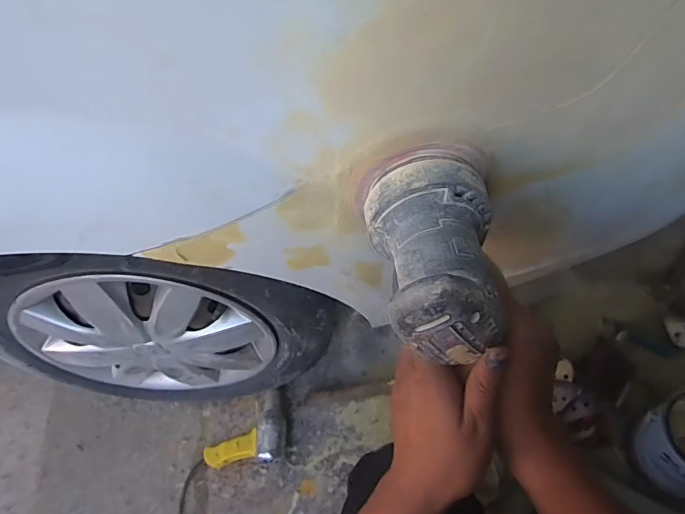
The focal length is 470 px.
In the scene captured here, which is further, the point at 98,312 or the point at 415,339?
the point at 98,312

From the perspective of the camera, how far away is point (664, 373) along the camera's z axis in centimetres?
100.2

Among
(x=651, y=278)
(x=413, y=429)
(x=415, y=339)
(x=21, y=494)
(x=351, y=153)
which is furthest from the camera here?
(x=651, y=278)

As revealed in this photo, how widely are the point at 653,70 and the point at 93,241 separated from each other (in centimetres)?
52.0

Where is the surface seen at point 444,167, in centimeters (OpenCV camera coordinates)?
(8.6, -7.5, 39.3)

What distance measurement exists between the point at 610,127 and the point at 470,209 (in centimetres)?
17.7

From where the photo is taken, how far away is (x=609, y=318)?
1084 millimetres

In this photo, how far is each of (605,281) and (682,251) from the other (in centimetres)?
21.9

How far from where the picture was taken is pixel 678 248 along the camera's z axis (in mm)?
1148

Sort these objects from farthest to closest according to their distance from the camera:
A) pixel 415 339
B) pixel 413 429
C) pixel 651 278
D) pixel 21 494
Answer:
pixel 651 278 → pixel 21 494 → pixel 413 429 → pixel 415 339

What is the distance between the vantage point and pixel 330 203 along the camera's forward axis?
0.47 m

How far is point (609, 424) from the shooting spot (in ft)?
3.03

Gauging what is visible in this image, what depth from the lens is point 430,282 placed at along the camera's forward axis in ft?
1.06

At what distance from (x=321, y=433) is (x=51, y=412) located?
1.839ft

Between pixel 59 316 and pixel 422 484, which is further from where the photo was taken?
pixel 59 316

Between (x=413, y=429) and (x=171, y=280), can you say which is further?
(x=171, y=280)

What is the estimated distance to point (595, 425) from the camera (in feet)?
2.97

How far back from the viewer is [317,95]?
0.37 meters

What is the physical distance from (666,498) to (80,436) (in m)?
1.11

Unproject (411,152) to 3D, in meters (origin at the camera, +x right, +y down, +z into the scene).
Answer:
(0.060, -0.092, 0.410)

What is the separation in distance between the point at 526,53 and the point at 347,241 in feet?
0.81

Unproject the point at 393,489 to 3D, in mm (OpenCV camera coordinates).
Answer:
(40, 180, 371)

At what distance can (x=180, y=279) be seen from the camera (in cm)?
60.9
